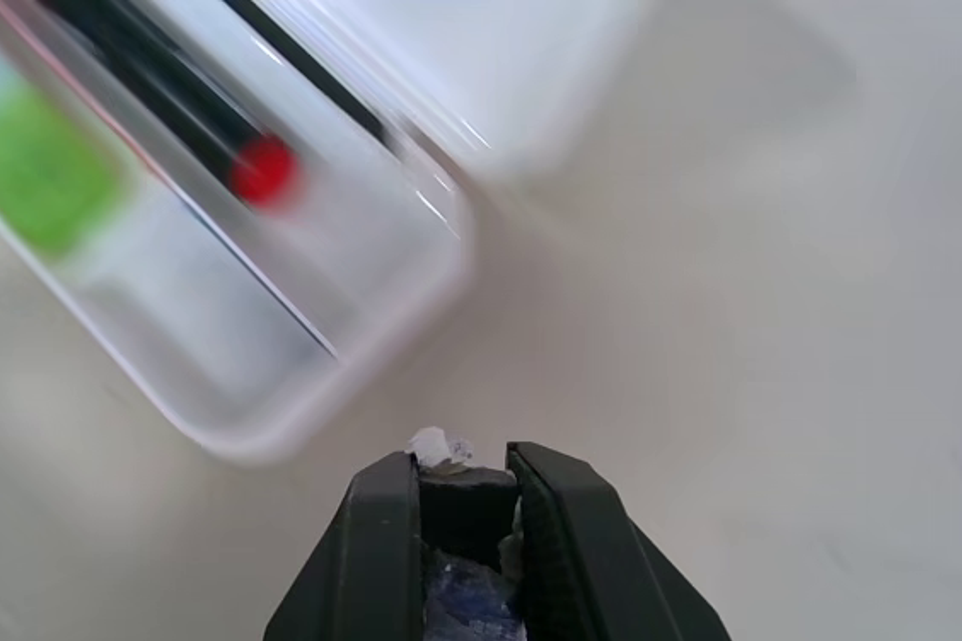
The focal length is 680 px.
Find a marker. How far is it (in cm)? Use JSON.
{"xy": [251, 161], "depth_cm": 17.6}
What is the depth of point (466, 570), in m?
0.087
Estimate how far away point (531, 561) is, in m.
0.083
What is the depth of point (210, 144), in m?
0.178
